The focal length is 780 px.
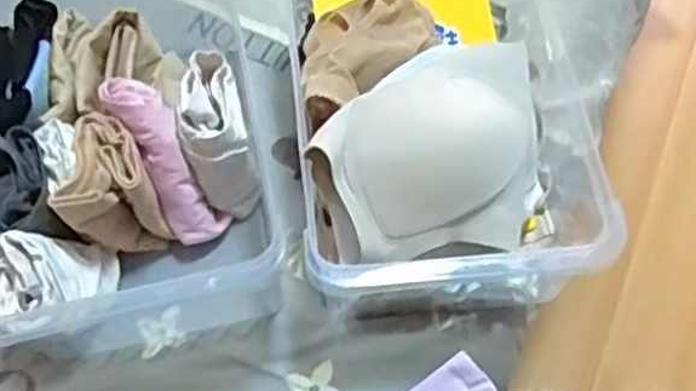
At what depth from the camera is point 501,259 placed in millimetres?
578

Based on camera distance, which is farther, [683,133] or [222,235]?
[683,133]

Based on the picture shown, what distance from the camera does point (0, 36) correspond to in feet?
2.10

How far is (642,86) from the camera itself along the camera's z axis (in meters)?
1.29

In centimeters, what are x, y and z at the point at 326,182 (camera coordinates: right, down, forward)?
(-1.7, -1.0, 59.8)

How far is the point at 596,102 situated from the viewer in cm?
76.5

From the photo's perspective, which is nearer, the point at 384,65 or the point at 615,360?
the point at 384,65

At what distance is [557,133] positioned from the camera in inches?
28.81

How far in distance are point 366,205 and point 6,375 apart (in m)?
0.32

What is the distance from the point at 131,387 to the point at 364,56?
0.32 meters

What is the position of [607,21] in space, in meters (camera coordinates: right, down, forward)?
(0.267, -0.180, 0.809)

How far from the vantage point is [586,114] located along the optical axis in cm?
75.2

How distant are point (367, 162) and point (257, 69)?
0.24 metres

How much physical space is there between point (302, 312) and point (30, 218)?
0.726 ft

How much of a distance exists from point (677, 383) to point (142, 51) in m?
0.85

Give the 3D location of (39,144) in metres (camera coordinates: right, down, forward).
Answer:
(-0.244, -0.040, 0.622)

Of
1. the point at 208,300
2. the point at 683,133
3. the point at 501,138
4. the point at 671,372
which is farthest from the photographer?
the point at 683,133

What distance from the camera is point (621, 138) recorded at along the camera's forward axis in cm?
123.2

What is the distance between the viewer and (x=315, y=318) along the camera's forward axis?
0.63m

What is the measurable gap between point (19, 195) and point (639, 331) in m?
0.88

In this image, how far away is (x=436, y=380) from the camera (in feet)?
1.75

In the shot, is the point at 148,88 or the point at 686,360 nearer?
the point at 148,88

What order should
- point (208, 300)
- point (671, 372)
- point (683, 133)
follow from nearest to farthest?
point (208, 300) < point (671, 372) < point (683, 133)
